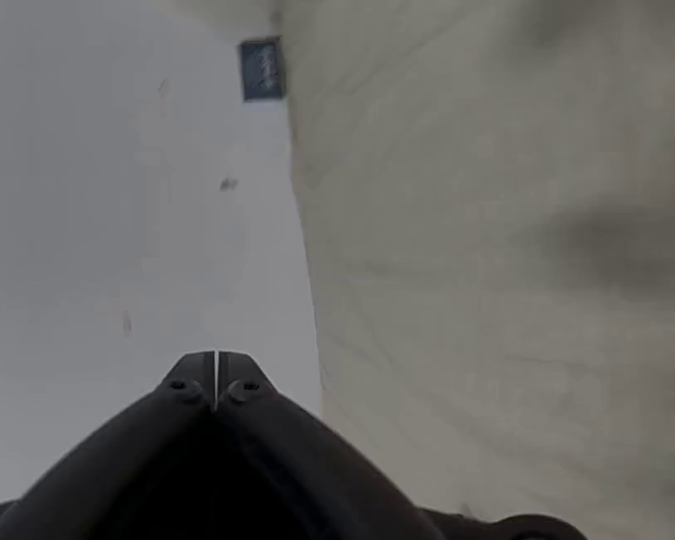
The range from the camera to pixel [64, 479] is 2.5 inches.
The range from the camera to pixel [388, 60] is 21.1 inches.
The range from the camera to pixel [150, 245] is 43.7 inches.
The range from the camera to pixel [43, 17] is 39.1 inches.
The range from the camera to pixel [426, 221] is 20.7 inches.
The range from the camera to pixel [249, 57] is 45.7 inches.
